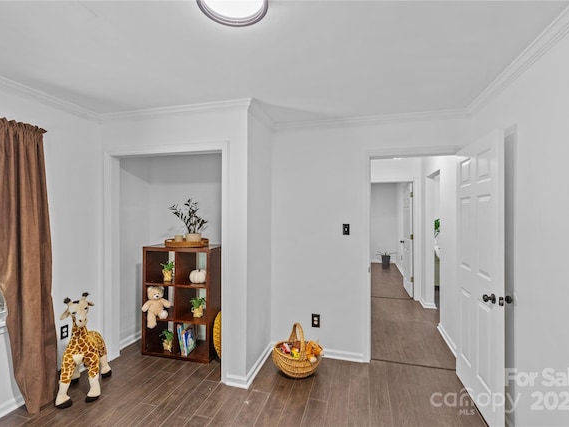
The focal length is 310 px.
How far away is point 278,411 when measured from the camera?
2.25 meters

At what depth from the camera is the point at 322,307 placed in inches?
123

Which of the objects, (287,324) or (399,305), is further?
(399,305)

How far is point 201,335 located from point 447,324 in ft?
8.90

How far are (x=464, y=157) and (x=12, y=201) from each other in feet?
11.0

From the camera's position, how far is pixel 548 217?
1.64 meters

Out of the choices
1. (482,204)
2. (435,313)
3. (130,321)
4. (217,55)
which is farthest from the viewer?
(435,313)

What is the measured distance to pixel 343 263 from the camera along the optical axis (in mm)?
3058

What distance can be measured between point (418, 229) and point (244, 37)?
4161mm

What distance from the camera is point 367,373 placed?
279 centimetres

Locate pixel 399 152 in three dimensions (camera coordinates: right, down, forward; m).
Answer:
(1.07, -0.57, 2.91)

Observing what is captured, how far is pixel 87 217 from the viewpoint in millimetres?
2884

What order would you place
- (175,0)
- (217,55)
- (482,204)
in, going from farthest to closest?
(482,204)
(217,55)
(175,0)

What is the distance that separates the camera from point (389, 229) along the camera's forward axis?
896cm

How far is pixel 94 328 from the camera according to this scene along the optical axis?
2964 millimetres

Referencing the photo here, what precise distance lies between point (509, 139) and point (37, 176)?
11.0 ft

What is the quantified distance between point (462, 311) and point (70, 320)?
11.0 ft

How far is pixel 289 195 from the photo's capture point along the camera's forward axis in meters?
3.19

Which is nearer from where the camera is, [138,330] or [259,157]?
[259,157]

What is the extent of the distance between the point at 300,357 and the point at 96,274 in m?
2.05

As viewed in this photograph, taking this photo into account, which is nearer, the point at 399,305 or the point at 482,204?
the point at 482,204

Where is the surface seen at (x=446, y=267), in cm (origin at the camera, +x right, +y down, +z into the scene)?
(181, 60, 347)

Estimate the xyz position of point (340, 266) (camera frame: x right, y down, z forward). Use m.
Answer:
(0.55, 0.52, 3.07)
